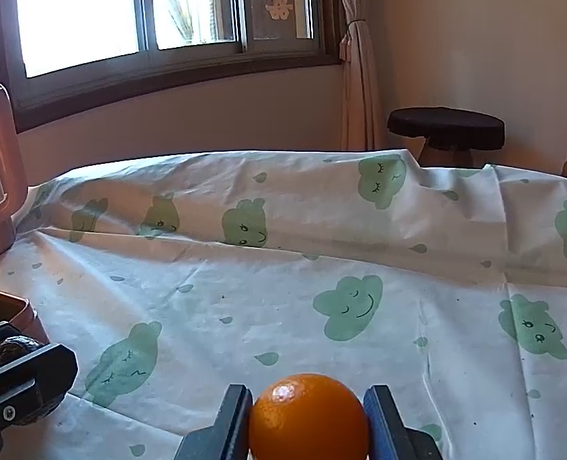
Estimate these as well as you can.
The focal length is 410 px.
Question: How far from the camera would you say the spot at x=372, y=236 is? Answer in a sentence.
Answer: It's about 32.2 cm away.

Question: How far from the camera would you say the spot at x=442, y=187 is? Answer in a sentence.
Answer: It's about 32.5 cm away.

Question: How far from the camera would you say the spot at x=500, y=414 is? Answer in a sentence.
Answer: It's about 16.9 cm away.

